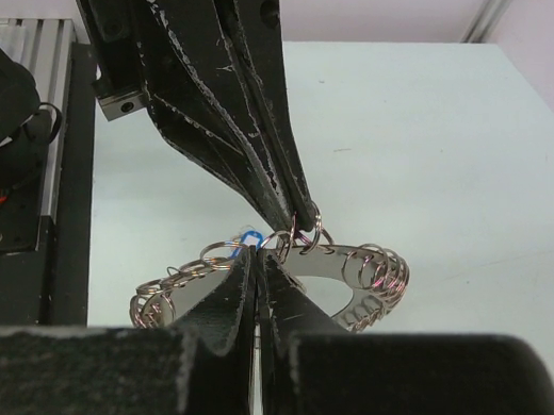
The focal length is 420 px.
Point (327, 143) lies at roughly 0.564 meters from the camera.
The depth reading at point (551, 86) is 0.684 meters.
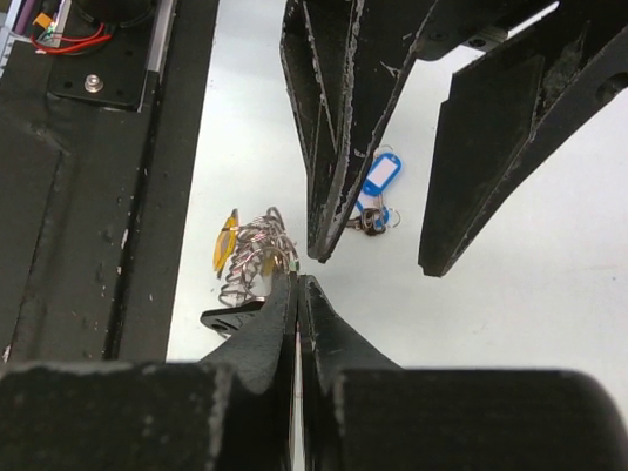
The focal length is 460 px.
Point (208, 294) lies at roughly 0.353 meters from the camera.
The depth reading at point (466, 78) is 0.151 meters.
